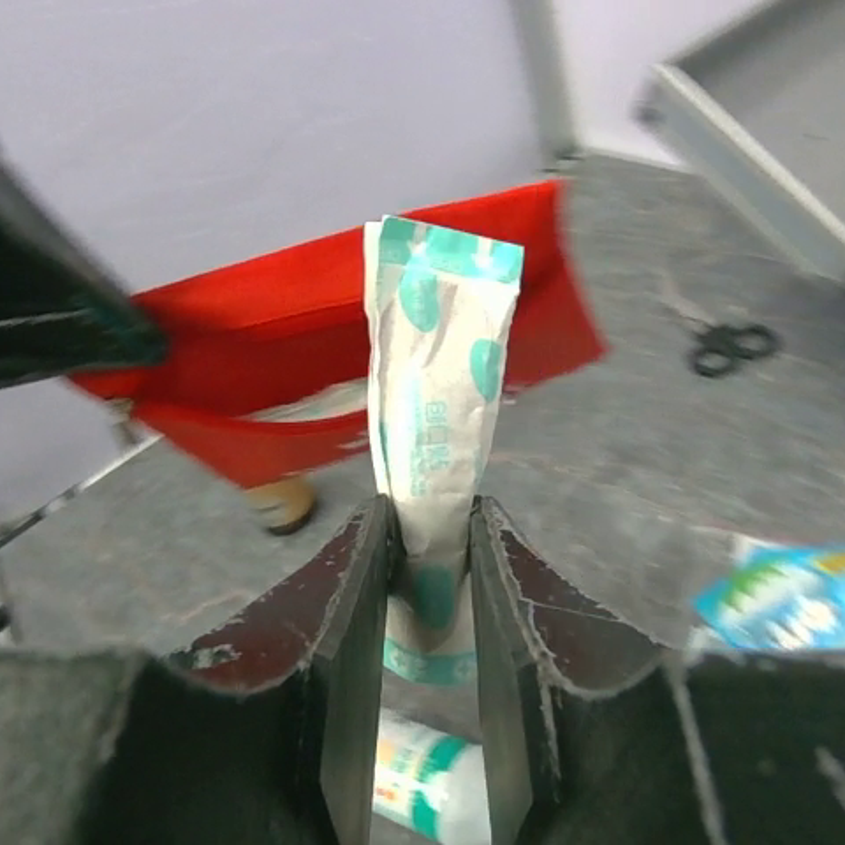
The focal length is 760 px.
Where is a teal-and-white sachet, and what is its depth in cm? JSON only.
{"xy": [442, 271], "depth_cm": 14.2}
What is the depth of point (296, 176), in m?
0.737
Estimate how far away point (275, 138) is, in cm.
70.9
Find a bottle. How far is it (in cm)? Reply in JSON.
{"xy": [426, 766], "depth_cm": 33.9}
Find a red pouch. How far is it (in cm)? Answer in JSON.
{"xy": [261, 321], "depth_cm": 25.4}
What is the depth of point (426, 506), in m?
0.141
